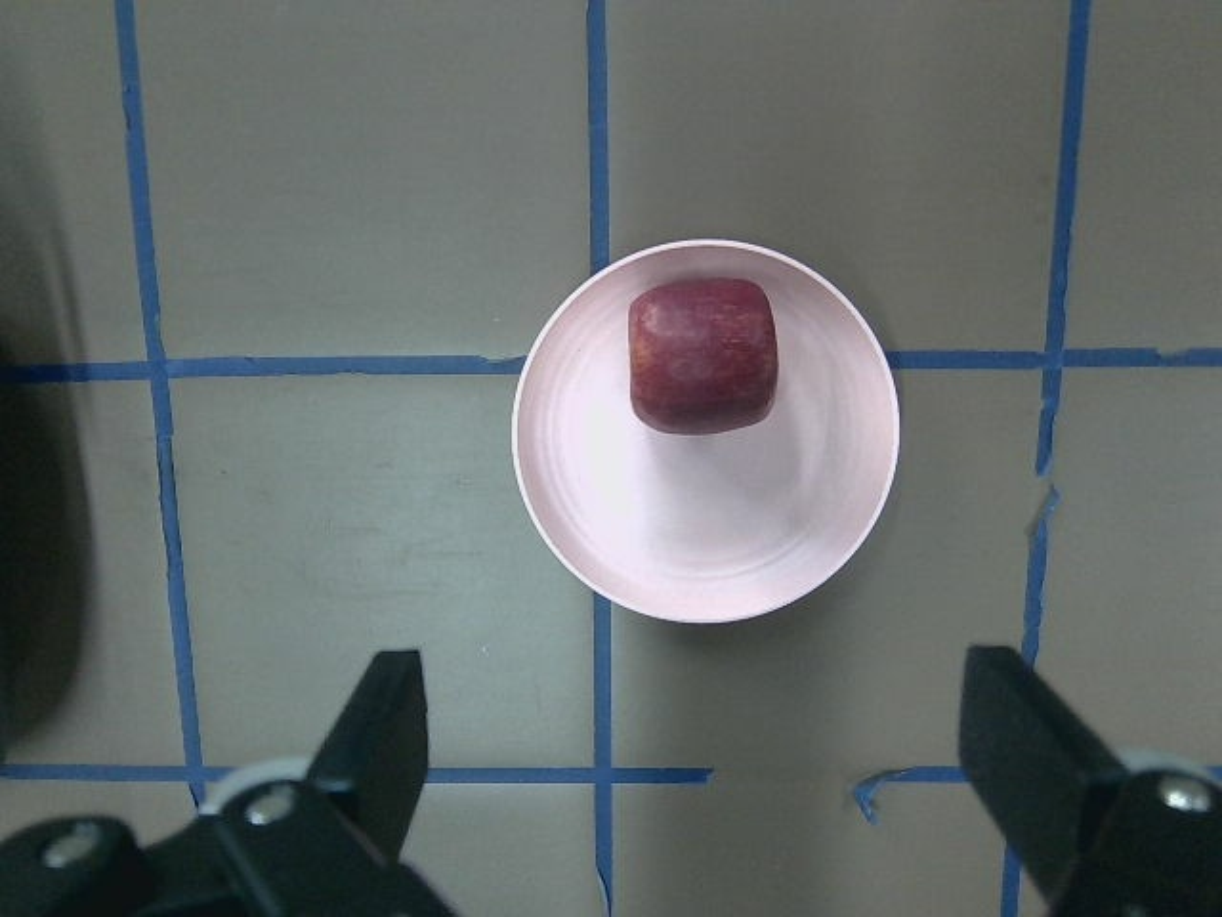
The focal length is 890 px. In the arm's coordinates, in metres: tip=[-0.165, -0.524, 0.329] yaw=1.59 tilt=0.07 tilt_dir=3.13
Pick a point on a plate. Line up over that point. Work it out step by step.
Plate: pixel (701, 530)
Going straight down, the gripper lands at: (661, 446)
Offset right in the image ≈ 0.021 m
Offset up in the image ≈ -0.045 m
Image right, in the arm's axes = (cos(yaw), sin(yaw)) = (cos(1.59), sin(1.59)) = (-0.019, 1.000)
Image up, in the arm's axes = (-sin(yaw), cos(yaw)) = (-1.000, -0.019)
Move = offset right * image right + offset up * image up = 0.021 * (-0.019, 1.000) + (-0.045) * (-1.000, -0.019) = (0.045, 0.022) m
New position = tip + move = (-0.165, -0.524) + (0.045, 0.022) = (-0.120, -0.502) m
Length of the move = sqrt(0.045^2 + 0.022^2) = 0.050 m
Already lined up (within 0.02 m)? 0.050 >= 0.02, so no
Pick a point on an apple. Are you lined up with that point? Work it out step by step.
Apple: pixel (701, 335)
Going straight down, the gripper lands at: (661, 446)
Offset right in the image ≈ 0.017 m
Offset up in the image ≈ 0.059 m
Image right, in the arm's axes = (cos(yaw), sin(yaw)) = (cos(1.59), sin(1.59)) = (-0.019, 1.000)
Image up, in the arm's axes = (-sin(yaw), cos(yaw)) = (-1.000, -0.019)
Move = offset right * image right + offset up * image up = 0.017 * (-0.019, 1.000) + 0.059 * (-1.000, -0.019) = (-0.059, 0.016) m
New position = tip + move = (-0.165, -0.524) + (-0.059, 0.016) = (-0.224, -0.508) m
Length of the move = sqrt((-0.059)^2 + 0.016^2) = 0.061 m
Lined up (within 0.02 m)? 0.061 >= 0.02, so no
